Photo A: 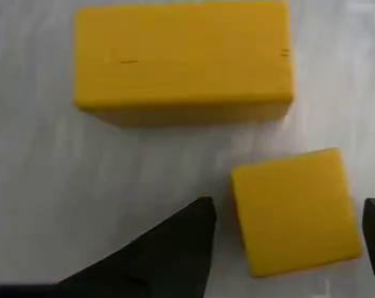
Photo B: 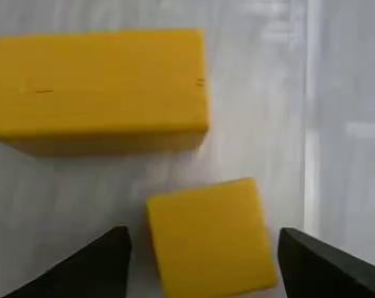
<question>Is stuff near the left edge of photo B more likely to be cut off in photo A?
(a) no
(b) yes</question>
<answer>a</answer>
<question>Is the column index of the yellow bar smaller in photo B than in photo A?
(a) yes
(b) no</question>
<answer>a</answer>
